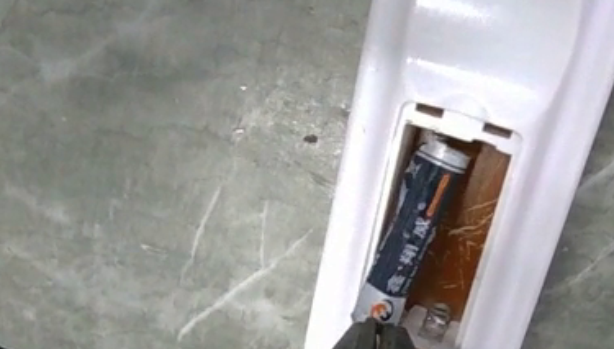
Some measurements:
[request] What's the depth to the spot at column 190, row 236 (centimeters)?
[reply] Somewhere near 19.1 cm.
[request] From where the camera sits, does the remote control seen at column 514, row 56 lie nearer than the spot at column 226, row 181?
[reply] Yep
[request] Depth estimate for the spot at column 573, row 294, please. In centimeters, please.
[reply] 15.7 cm or so.
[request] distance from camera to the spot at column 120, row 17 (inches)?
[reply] About 7.0 in from the camera.
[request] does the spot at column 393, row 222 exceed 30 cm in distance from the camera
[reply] Nope
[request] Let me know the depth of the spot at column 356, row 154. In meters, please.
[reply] About 0.148 m from the camera.
